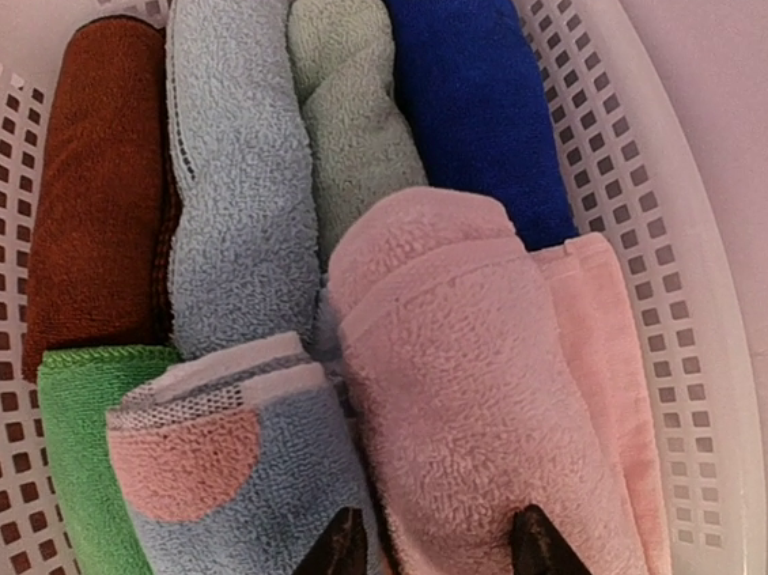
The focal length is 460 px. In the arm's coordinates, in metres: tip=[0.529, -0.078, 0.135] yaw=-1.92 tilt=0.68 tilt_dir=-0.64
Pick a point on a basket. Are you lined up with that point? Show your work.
Basket: pixel (631, 174)
Going straight down, the gripper lands at: (438, 525)
Offset right in the image ≈ 0.082 m
Offset up in the image ≈ 0.107 m
Image right, in the arm's axes = (cos(yaw), sin(yaw)) = (cos(-1.92), sin(-1.92)) = (-0.342, -0.940)
Image up, in the arm's axes = (-sin(yaw), cos(yaw)) = (0.940, -0.342)
Move = offset right * image right + offset up * image up = 0.082 * (-0.342, -0.940) + 0.107 * (0.940, -0.342) = (0.073, -0.114) m
Target = tip + move = (0.529, -0.078) + (0.073, -0.114) = (0.602, -0.192) m
Length of the move = sqrt(0.073^2 + (-0.114)^2) = 0.135 m
Lined up (within 0.02 m)? 0.135 >= 0.02, so no
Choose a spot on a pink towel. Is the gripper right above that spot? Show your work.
Pink towel: pixel (479, 432)
Going straight down, the gripper lands at: (438, 525)
Offset right in the image ≈ 0.008 m
Offset up in the image ≈ 0.021 m
Image right, in the arm's axes = (cos(yaw), sin(yaw)) = (cos(-1.92), sin(-1.92)) = (-0.342, -0.940)
Image up, in the arm's axes = (-sin(yaw), cos(yaw)) = (0.940, -0.342)
Move = offset right * image right + offset up * image up = 0.008 * (-0.342, -0.940) + 0.021 * (0.940, -0.342) = (0.017, -0.015) m
Target = tip + move = (0.529, -0.078) + (0.017, -0.015) = (0.546, -0.093) m
Length of the move = sqrt(0.017^2 + (-0.015)^2) = 0.023 m
Lined up (within 0.02 m)? 0.023 >= 0.02, so no
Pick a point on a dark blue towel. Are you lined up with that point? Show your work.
Dark blue towel: pixel (470, 94)
Going straight down, the gripper lands at: (438, 525)
Offset right in the image ≈ 0.023 m
Offset up in the image ≈ 0.138 m
Image right, in the arm's axes = (cos(yaw), sin(yaw)) = (cos(-1.92), sin(-1.92)) = (-0.342, -0.940)
Image up, in the arm's axes = (-sin(yaw), cos(yaw)) = (0.940, -0.342)
Move = offset right * image right + offset up * image up = 0.023 * (-0.342, -0.940) + 0.138 * (0.940, -0.342) = (0.122, -0.069) m
Target = tip + move = (0.529, -0.078) + (0.122, -0.069) = (0.651, -0.147) m
Length of the move = sqrt(0.122^2 + (-0.069)^2) = 0.140 m
Lined up (within 0.02 m)? 0.140 >= 0.02, so no
